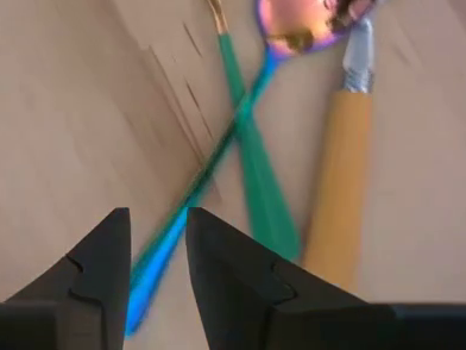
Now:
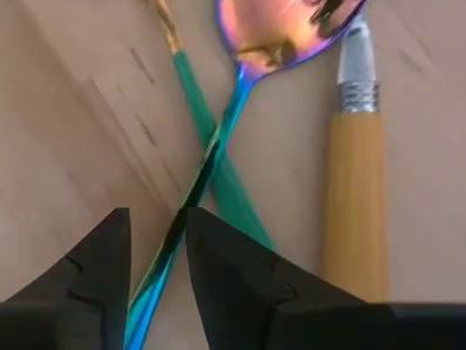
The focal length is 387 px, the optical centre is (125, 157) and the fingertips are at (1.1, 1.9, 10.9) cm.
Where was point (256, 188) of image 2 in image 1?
[271, 143]
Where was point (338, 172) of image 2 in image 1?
[333, 135]
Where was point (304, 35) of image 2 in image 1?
[321, 30]
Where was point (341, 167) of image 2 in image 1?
[337, 132]
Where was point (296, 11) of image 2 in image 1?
[317, 11]
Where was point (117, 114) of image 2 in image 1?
[168, 77]
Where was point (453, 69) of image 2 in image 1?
[434, 65]
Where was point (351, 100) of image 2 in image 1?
[351, 82]
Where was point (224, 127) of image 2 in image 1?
[251, 95]
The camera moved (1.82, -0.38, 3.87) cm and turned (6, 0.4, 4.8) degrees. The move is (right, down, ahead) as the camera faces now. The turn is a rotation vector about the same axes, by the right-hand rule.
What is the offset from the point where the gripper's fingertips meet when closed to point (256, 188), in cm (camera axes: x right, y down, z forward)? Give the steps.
Same point in image 1: (271, 143)
Lens distortion: small
Corrected for the turn = (271, 143) rotated by (-6, -0.4, -4.8) degrees = (268, 171)
Shift in y = 171 - 188 = -17 px
Pixels from centre = 171 - 157 = 14 px
Depth = (focal length · move down - pixels from centre · move ahead) / shift = (387 · (-0.38) - 14 · 3.87) / (-17) = (-147.06 - 54.18) / (-17) = -201.24 / (-17) = 11.8 cm
Right of the camera = (x - centre x) · depth / focal length = (256 - 125) · 11.8 / 387 = 4.0 cm
Down from the camera = (y - centre y) · depth / focal length = (188 - 157) · 11.8 / 387 = 0.9 cm
Offset = (right, down, depth) - fingertips = (4.0, 0.9, 11.8) - (1.1, 1.9, 10.9) = (2.9, -1.0, 0.9) cm
Is that point where the fingertips would close? maybe
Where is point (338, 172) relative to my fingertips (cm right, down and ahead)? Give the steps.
Same point in image 1: (333, 135)
Lens distortion: small
Corrected for the turn = (333, 135) rotated by (-6, -0.4, -4.8) degrees = (328, 158)
Shift in y = 158 - 172 = -14 px
Pixels from centre = 158 - 157 = 1 px
Depth = (focal length · move down - pixels from centre · move ahead) / shift = (387 · (-0.38) - 1 · 3.87) / (-14) = (-147.06 - 3.87) / (-14) = -150.93 / (-14) = 10.8 cm
Right of the camera = (x - centre x) · depth / focal length = (338 - 125) · 10.8 / 387 = 5.9 cm
Down from the camera = (y - centre y) · depth / focal length = (172 - 157) · 10.8 / 387 = 0.4 cm
Offset = (right, down, depth) - fingertips = (5.9, 0.4, 10.8) - (1.1, 1.9, 10.9) = (4.8, -1.5, -0.1) cm
Is that point where the fingertips would close? maybe
